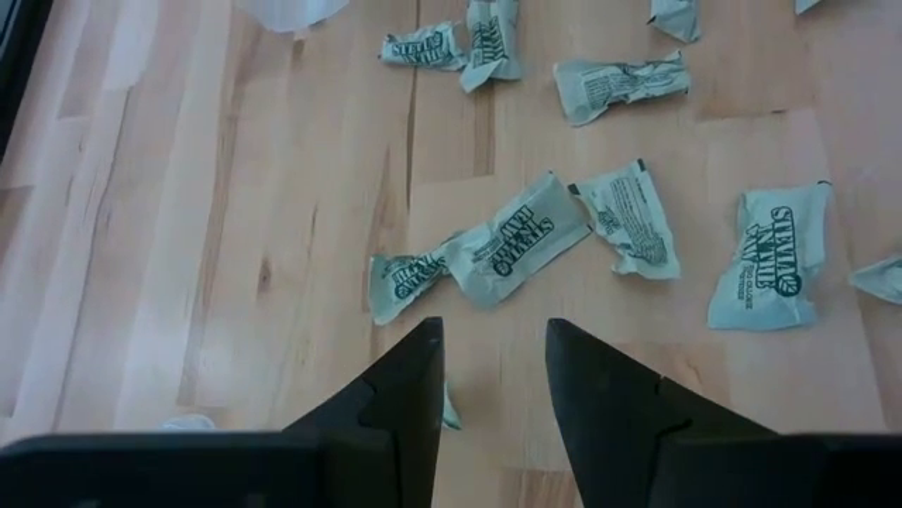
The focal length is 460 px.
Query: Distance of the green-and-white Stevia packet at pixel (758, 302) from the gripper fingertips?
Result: 0.110m
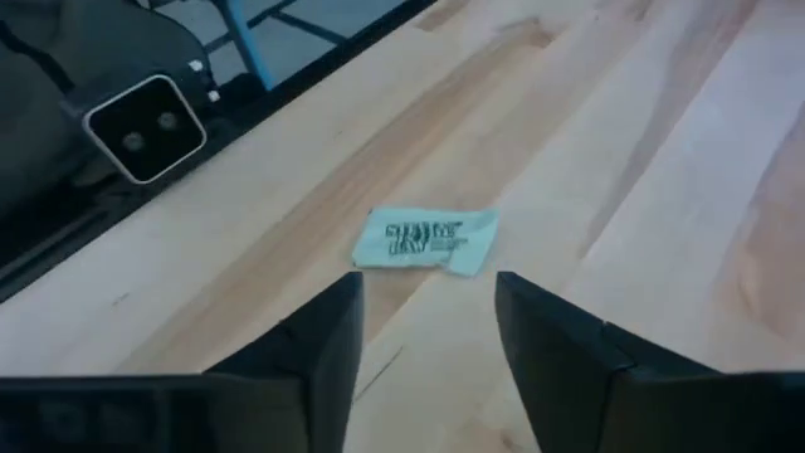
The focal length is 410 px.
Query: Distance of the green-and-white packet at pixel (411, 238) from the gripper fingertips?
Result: 0.068m
